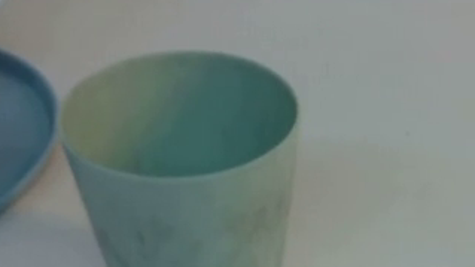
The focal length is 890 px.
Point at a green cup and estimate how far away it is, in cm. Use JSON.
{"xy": [182, 137], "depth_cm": 33.6}
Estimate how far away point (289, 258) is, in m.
0.369
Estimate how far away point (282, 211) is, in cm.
30.8
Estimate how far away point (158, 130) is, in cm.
33.1
